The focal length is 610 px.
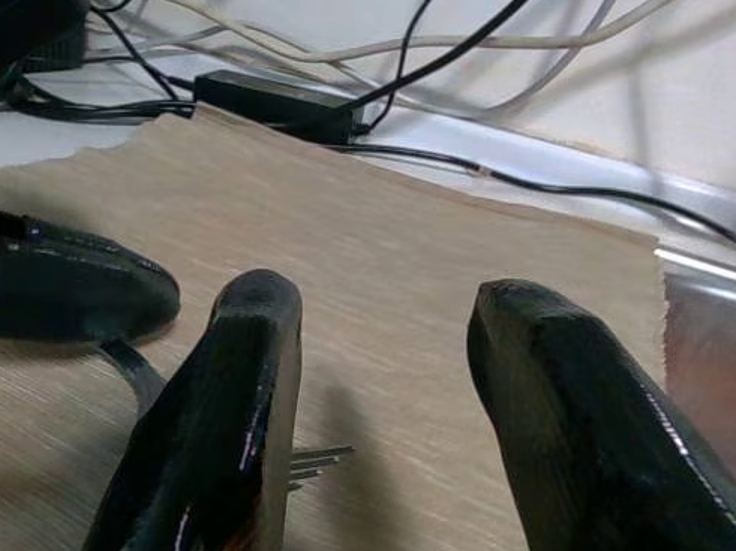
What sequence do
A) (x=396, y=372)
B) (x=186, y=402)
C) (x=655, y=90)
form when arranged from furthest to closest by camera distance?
(x=655, y=90) > (x=396, y=372) > (x=186, y=402)

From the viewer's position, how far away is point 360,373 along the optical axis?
21.3 centimetres

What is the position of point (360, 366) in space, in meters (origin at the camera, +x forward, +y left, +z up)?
(0.216, 0.003, -0.032)

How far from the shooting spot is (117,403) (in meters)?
0.176

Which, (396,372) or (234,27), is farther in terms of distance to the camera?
(234,27)

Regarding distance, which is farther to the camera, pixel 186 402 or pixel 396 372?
pixel 396 372

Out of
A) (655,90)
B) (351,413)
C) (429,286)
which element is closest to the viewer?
(351,413)

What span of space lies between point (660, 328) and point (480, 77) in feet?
0.892

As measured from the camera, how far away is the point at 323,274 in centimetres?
27.2

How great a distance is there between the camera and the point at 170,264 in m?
0.253

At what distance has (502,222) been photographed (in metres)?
0.376

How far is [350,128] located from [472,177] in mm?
104

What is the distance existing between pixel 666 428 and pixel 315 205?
29.4 centimetres

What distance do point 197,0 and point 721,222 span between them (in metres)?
0.475

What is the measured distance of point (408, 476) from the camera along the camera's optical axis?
0.569 feet

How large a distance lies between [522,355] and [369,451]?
11.1 centimetres

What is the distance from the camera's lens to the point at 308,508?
0.516 ft

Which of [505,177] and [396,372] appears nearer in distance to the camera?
[396,372]

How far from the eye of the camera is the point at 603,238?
0.370 metres

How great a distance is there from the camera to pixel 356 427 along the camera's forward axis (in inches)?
7.41

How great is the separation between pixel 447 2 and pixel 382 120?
104 millimetres

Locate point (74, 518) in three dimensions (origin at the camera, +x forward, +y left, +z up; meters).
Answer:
(0.141, 0.070, -0.058)

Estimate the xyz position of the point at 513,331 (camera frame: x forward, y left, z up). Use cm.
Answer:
(8.3, -2.0, -0.8)
